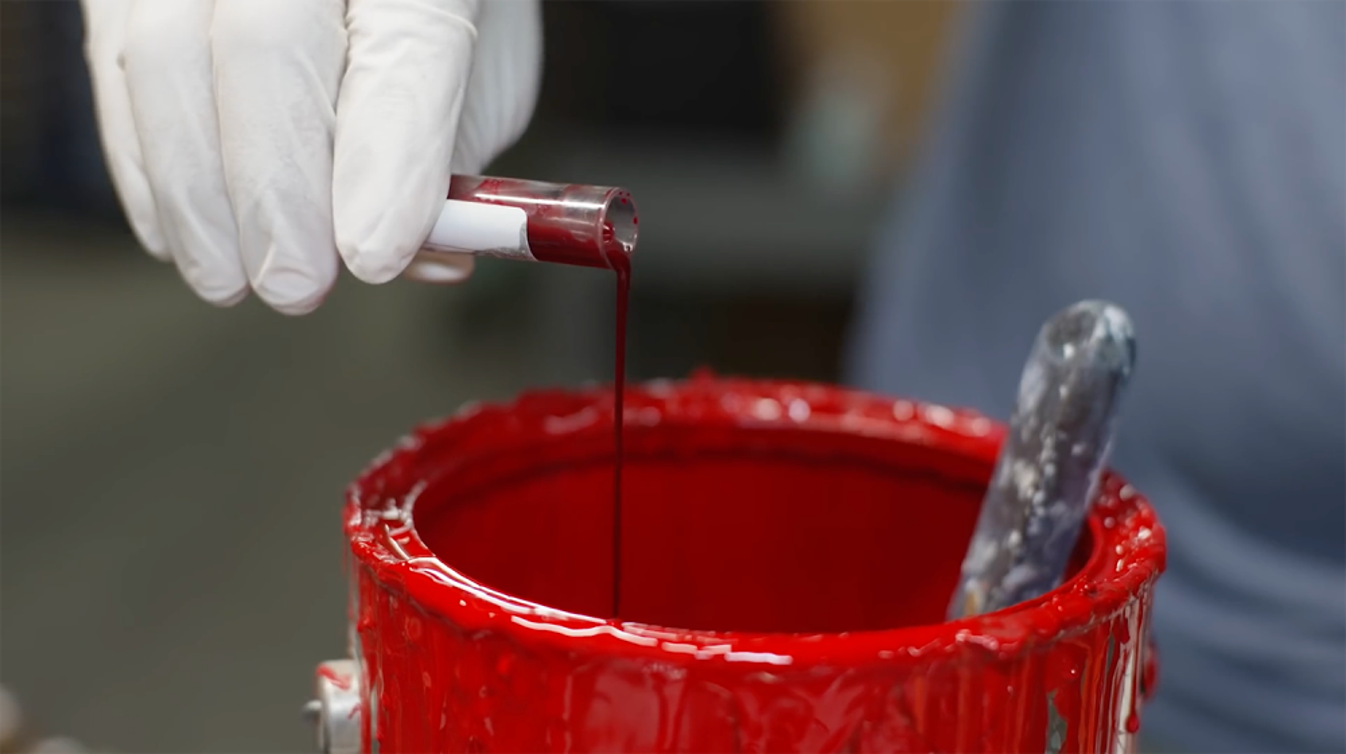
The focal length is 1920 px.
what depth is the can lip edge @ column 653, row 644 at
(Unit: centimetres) 37.4
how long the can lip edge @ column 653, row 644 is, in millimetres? 168
